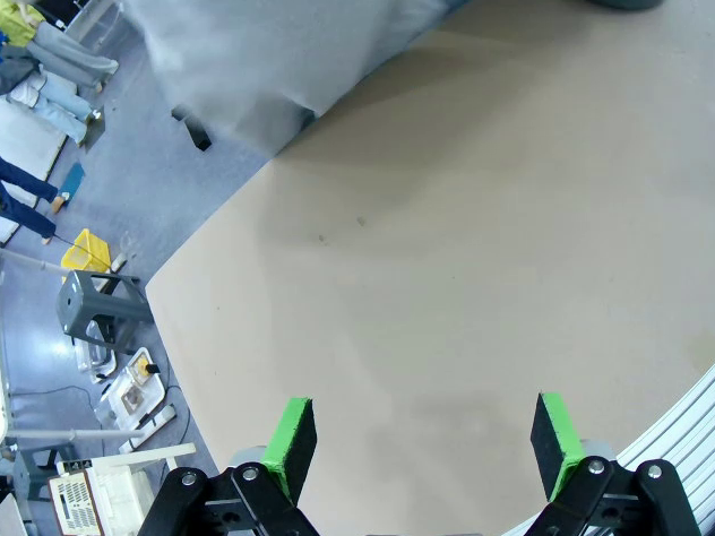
how far is it pixel (527, 409) to pixel (35, 91)
Answer in meters. Digits only.
3.35
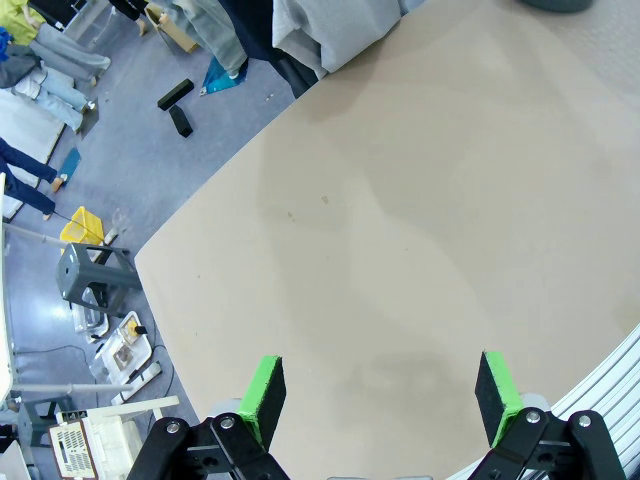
how far is it pixel (309, 265) to pixel (372, 110)
Answer in meters. Digits only.
0.25
